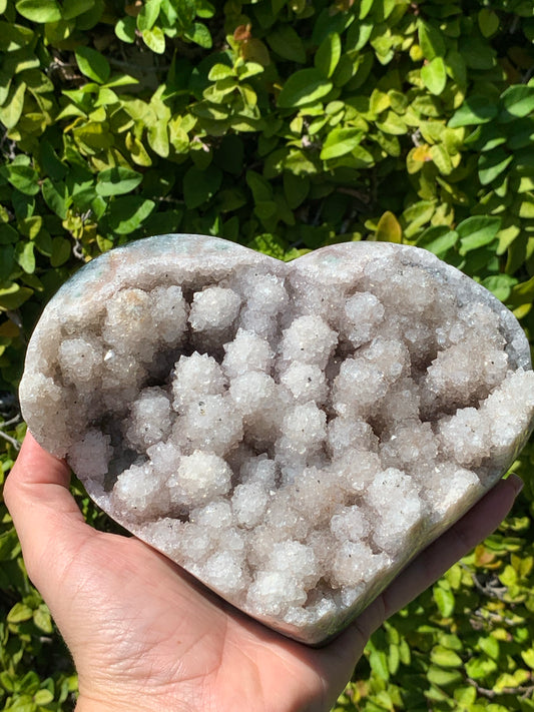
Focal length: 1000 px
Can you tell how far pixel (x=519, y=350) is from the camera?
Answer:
roughly 38.0 cm
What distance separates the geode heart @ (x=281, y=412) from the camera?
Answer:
roughly 36.5 cm
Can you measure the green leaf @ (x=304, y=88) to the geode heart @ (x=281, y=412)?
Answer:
roughly 14.3 cm
